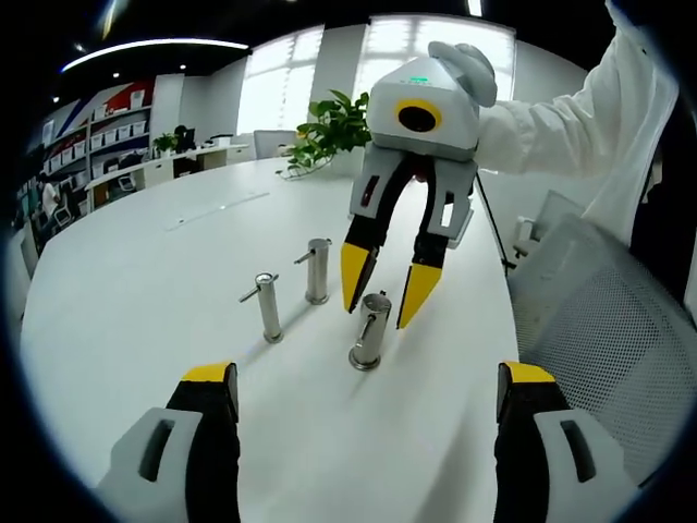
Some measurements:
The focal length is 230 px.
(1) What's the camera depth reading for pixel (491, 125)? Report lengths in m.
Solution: 0.171
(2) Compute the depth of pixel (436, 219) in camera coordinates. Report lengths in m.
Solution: 0.148
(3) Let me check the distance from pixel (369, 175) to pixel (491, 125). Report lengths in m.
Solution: 0.142
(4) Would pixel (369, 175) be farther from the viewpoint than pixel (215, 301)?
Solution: Nope.
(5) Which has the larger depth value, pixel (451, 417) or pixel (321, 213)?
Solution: pixel (321, 213)
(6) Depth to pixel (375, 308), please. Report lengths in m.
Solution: 0.146
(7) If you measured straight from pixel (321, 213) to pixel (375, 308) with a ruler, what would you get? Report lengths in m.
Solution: 0.356
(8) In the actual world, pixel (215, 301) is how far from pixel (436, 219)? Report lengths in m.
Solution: 0.225
